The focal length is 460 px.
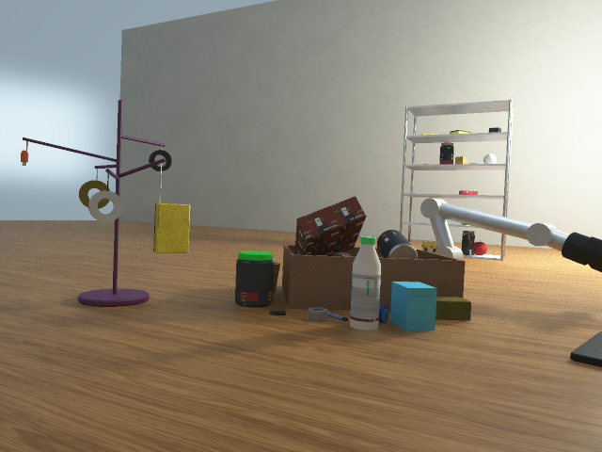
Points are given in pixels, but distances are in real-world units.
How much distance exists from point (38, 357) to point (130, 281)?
26.47 inches

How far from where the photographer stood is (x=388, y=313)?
0.918m

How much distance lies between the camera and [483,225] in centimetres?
135.4

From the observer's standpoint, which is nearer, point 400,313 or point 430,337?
point 430,337

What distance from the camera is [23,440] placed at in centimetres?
41.0

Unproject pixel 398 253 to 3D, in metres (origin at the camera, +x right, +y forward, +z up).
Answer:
(0.234, 1.093, -0.067)

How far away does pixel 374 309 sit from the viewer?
33.79 inches

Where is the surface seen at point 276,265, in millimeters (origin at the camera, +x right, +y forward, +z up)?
(-64, 1168, -100)

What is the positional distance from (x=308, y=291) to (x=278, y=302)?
0.330 feet

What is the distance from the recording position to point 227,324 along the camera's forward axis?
0.852m

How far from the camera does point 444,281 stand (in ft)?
3.403

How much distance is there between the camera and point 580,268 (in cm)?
218.6

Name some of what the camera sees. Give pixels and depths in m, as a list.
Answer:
- nut [318,314]: 0.899 m
- jar [254,279]: 1.002 m
- box [330,229]: 1.074 m

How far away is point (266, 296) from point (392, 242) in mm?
337

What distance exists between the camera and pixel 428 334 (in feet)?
2.751

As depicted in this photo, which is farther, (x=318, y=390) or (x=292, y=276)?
(x=292, y=276)

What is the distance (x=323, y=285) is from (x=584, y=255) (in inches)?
26.18

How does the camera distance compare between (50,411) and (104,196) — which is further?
(104,196)
